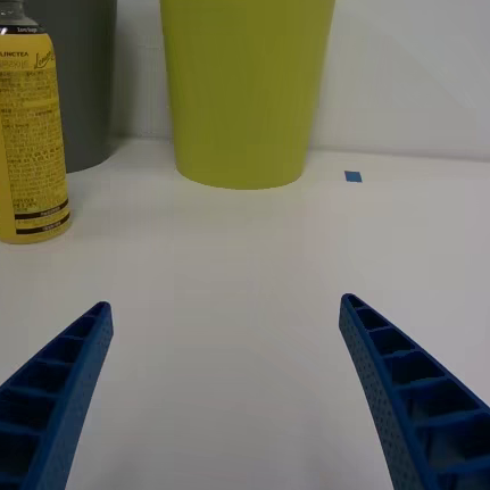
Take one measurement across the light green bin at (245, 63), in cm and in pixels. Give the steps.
Real span ≈ 16.5 cm
Edges: (167, 73), (320, 73)
Apparent span = 320 - 167 = 153 px
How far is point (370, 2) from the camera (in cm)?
56.4
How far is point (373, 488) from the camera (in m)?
0.18
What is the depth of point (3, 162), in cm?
33.0
